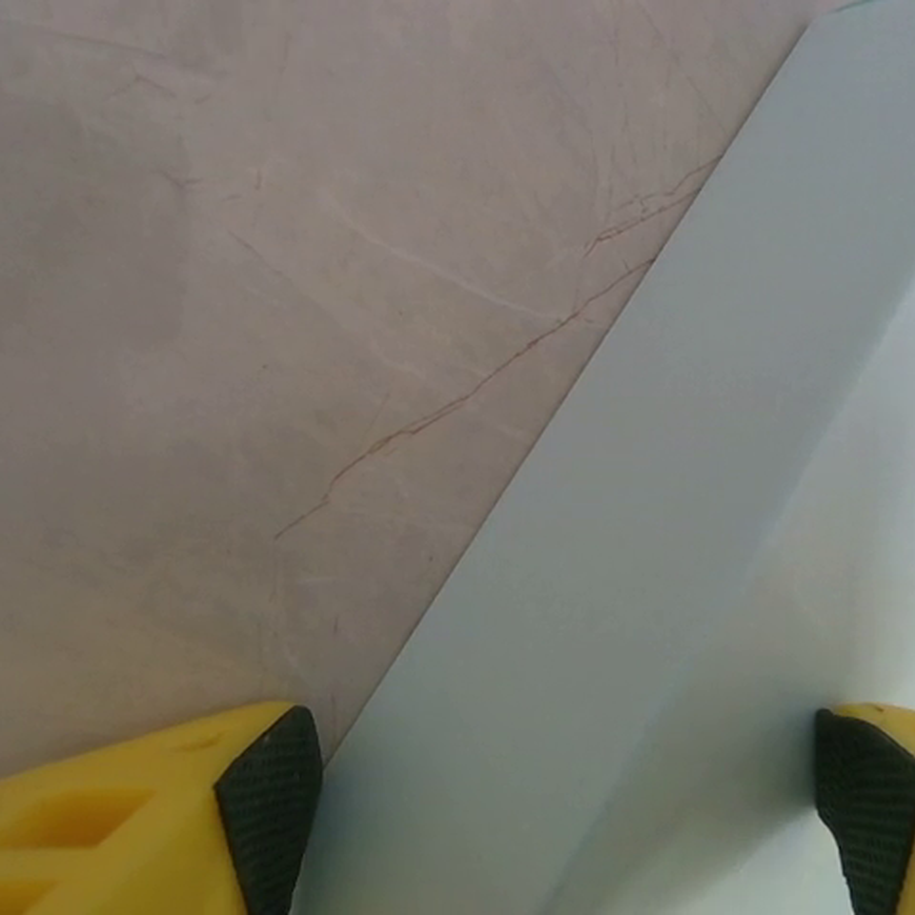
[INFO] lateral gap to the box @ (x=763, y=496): right: 20 millimetres
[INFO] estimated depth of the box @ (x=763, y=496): 76 millimetres
